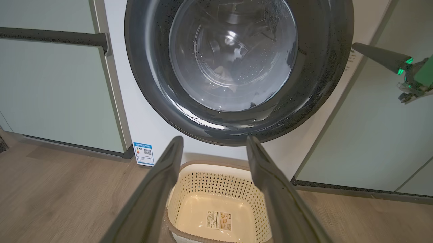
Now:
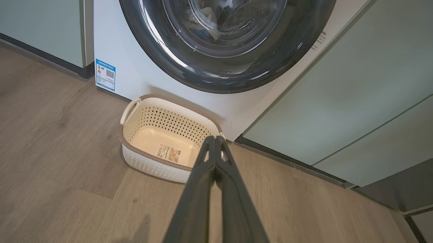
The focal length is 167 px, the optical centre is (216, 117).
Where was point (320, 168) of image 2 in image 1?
[407, 192]
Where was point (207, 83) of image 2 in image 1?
[238, 135]
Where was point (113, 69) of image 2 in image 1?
[149, 146]
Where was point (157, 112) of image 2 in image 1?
[197, 177]
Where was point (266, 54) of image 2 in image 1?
[292, 92]
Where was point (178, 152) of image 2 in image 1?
[229, 215]
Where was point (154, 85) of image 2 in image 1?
[188, 151]
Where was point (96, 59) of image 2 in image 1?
[133, 143]
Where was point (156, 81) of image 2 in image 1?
[189, 147]
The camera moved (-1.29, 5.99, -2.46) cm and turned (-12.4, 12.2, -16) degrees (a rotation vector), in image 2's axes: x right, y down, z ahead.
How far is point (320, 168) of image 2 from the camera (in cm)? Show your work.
Same point in image 1: (407, 192)
Lens distortion: too large to triangulate
Depth ~ 83.3 cm
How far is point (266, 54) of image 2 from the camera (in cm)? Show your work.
Same point in image 1: (292, 92)
Lens distortion: small
Corrected for the turn = (292, 92) rotated by (12.4, -12.2, 16) degrees = (263, 74)
Shift in y = 74 - 54 = 20 px
Pixels from centre = 74 - 117 = -43 px
Depth = (focal length * move down - pixels from centre * move ahead) / shift = (167 * 5.99 - (-43) * (-2.46)) / 20 = (1000.33 - 105.78) / 20 = 894.55 / 20 = 44.7 cm
